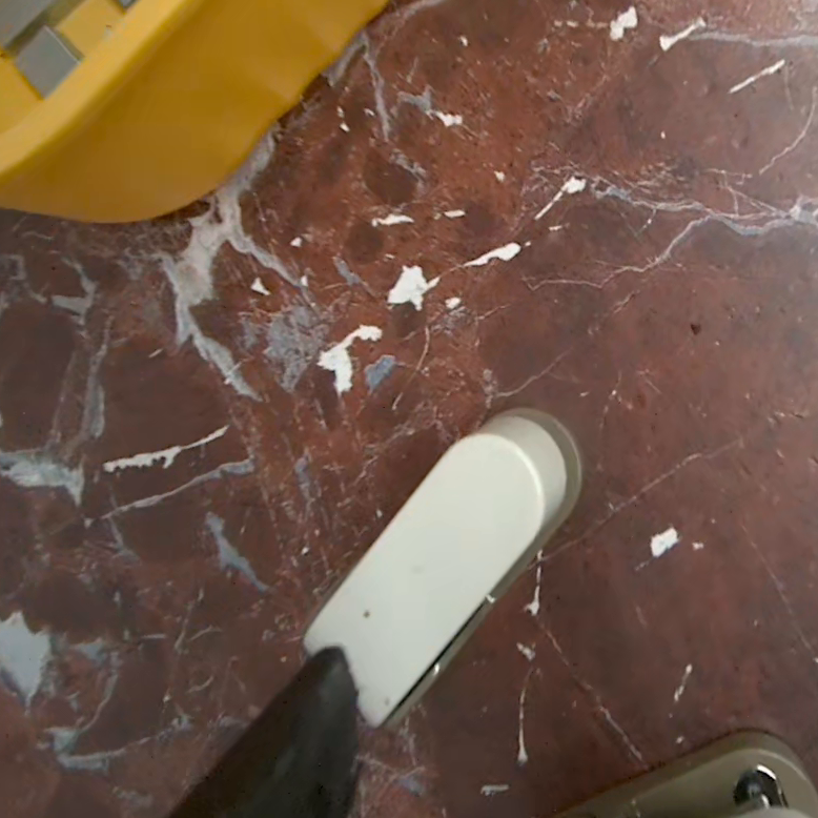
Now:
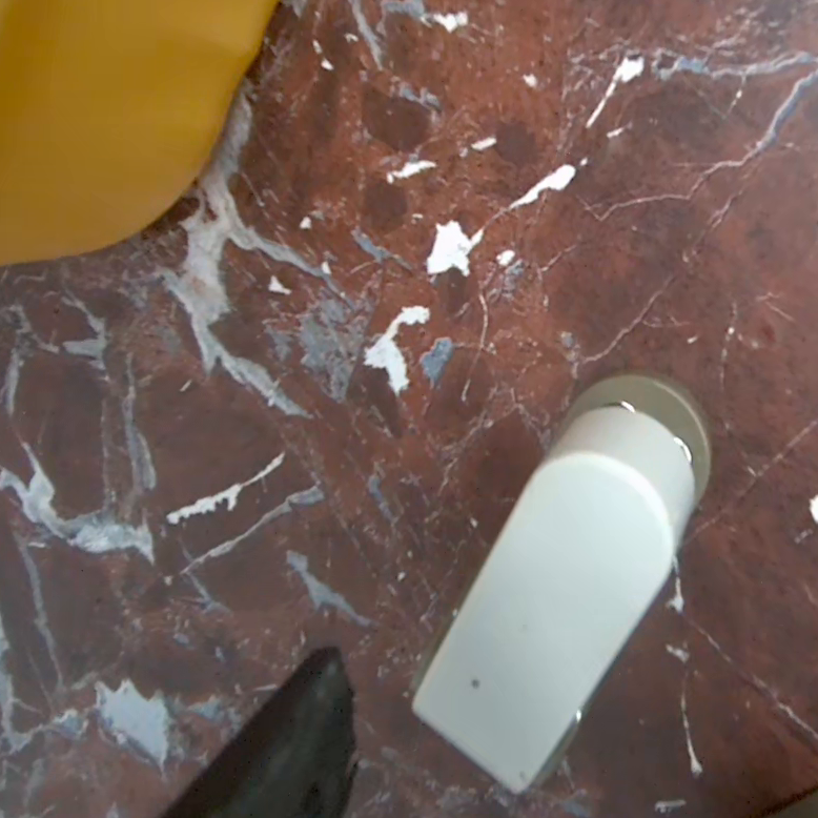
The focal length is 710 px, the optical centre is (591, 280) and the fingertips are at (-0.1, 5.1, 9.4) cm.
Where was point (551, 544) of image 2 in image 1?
[453, 503]
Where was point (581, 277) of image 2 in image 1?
[509, 329]
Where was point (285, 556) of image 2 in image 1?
[204, 517]
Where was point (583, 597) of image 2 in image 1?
[468, 549]
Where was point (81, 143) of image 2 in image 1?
[161, 137]
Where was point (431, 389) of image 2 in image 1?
[369, 395]
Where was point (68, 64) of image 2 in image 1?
[180, 80]
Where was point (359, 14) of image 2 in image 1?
[379, 97]
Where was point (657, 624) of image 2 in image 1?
[513, 624]
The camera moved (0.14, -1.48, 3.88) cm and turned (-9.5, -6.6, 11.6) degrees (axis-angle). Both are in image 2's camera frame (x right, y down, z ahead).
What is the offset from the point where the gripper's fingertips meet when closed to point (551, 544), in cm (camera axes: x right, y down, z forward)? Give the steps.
In image 1: (453, 503)
Lens distortion: small
Corrected for the turn = (453, 503) rotated by (9.5, 6.6, -11.6) degrees = (573, 391)
Parallax in y = 391 − 544 = -153 px
Pixels from centre = 391 − 280 = 111 px
Depth = (focal length × move down − pixels from centre × move ahead) / parallax = (710 × (-1.48) − 111 × 3.88) / (-153) = (-1050.8 − 430.68) / (-153) = -1481.48 / (-153) = 9.7 cm
Right of the camera ≈ -0.5 cm
Down from the camera ≈ 3.4 cm
Offset = (right, down, depth) − fingertips = (-0.5, 3.4, 9.7) − (-0.1, 5.1, 9.4) = (-0.4, -1.7, 0.3) cm
Between the fingers? maybe
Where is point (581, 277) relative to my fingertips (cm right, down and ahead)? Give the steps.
In image 1: (509, 329)
Lens distortion: small
Corrected for the turn = (509, 329) rotated by (9.5, 6.6, -11.6) degrees = (590, 219)
Parallax in y = 219 − 277 = -58 px
Pixels from centre = 219 − 280 = -61 px
Depth = (focal length × move down − pixels from centre × move ahead) / parallax = (710 × (-1.48) − (-61) × 3.88) / (-58) = (-1050.8 − (-236.68)) / (-58) = -814.12 / (-58) = 14.0 cm
Right of the camera = (x − centre x) × depth / focal length = (581 − 591) × 14.0 / 710 = -0.2 cm
Down from the camera = (y − centre y) × depth / focal length = (277 − 280) × 14.0 / 710 = -0.1 cm
Offset = (right, down, depth) − fingertips = (-0.2, -0.1, 14.0) − (-0.1, 5.1, 9.4) = (-0.1, -5.2, 4.6) cm
Between the fingers? no
